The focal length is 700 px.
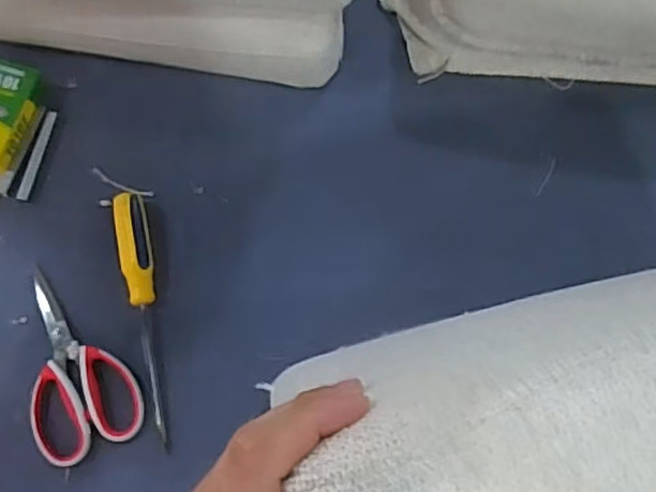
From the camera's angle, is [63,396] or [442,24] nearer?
[63,396]

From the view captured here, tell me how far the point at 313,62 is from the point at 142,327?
32.0 centimetres

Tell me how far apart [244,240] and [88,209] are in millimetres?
164

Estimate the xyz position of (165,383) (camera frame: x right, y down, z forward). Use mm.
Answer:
(-153, 129, 655)

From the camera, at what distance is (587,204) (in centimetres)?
74.8

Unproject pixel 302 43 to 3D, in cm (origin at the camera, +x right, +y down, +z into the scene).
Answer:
(-2.6, -20.5, 71.2)

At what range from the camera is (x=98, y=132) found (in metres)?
0.735

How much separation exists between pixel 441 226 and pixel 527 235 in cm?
8.7

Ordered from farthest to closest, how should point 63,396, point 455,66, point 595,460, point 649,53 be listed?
point 455,66
point 649,53
point 63,396
point 595,460

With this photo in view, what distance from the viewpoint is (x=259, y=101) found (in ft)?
2.533

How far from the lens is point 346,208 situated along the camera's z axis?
74.5 centimetres

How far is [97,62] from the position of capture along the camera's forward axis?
77.0 cm

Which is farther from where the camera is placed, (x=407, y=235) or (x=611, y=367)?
(x=407, y=235)

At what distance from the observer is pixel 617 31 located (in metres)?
0.686

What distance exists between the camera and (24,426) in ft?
2.068

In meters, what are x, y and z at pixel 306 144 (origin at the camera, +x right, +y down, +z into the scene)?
(-0.024, -0.110, 0.757)

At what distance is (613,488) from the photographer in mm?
232

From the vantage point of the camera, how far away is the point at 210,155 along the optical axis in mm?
746

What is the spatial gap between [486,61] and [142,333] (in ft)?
1.510

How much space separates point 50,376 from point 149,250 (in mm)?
149

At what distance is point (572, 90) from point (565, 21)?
0.133 m

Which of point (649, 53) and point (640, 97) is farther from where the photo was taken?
point (640, 97)

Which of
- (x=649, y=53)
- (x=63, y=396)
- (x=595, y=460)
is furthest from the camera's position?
(x=649, y=53)
